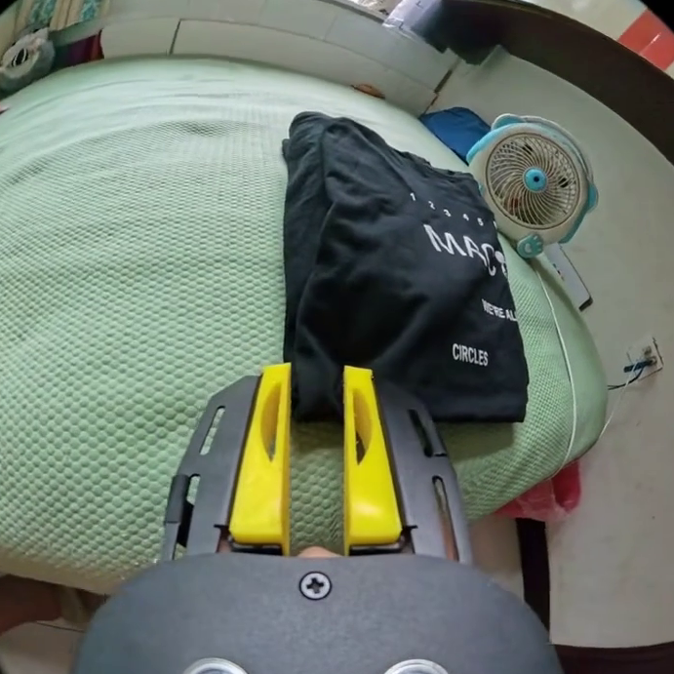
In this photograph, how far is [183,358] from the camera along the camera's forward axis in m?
0.169

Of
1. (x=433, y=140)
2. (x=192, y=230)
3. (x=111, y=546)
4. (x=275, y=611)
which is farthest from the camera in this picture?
(x=433, y=140)

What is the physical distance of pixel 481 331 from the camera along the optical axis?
250mm

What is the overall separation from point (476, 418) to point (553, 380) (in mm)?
267

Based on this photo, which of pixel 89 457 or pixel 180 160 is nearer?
pixel 89 457

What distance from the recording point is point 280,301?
223 mm

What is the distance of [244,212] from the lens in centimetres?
26.0

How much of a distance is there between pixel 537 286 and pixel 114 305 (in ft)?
2.270

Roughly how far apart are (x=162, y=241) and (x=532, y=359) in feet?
1.597

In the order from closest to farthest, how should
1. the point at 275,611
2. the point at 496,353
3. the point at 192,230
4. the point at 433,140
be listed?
the point at 275,611, the point at 192,230, the point at 496,353, the point at 433,140

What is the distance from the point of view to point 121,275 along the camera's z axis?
180 mm

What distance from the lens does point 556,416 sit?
0.327m

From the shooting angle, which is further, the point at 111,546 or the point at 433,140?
the point at 433,140

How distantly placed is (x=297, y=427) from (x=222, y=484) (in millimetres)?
113

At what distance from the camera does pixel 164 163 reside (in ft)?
0.860

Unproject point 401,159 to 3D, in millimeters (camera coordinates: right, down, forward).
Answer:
(87, -241, 328)

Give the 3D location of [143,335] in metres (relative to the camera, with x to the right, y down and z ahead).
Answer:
(-0.136, -0.006, 0.166)

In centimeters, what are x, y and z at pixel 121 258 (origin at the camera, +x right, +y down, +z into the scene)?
(-18.0, -7.3, 18.6)

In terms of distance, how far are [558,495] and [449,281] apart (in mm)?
734

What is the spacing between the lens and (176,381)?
0.522ft

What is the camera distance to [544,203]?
0.471 meters

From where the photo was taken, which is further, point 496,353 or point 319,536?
point 496,353

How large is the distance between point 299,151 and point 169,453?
32.3cm
